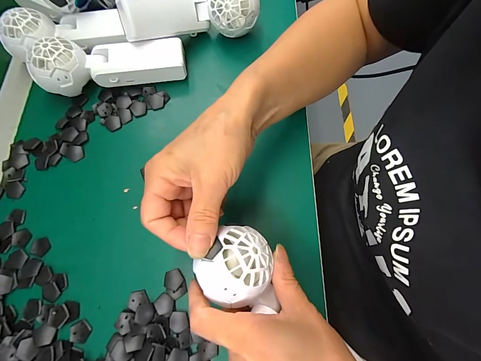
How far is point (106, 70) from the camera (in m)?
0.285
